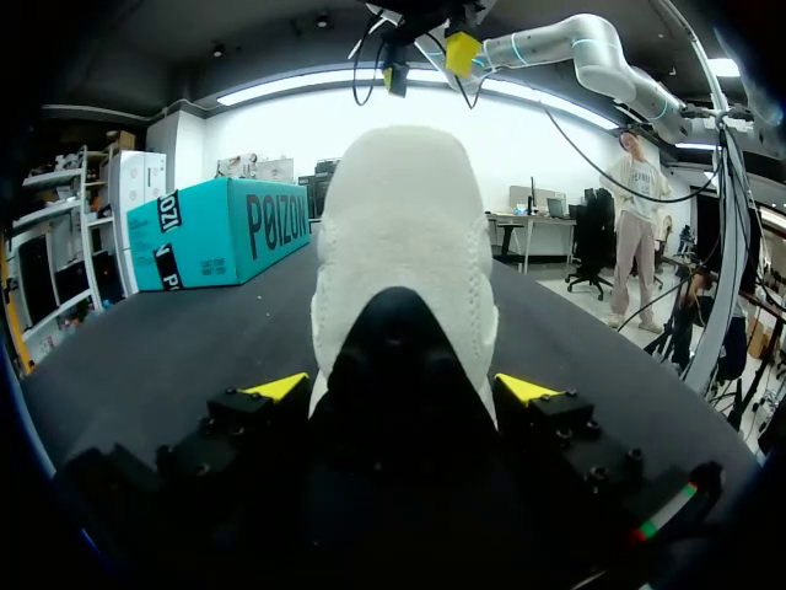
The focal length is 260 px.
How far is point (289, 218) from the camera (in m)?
0.524
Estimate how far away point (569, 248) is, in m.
3.272
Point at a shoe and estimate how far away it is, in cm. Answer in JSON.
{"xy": [404, 234], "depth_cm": 7.6}
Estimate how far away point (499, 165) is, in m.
2.882
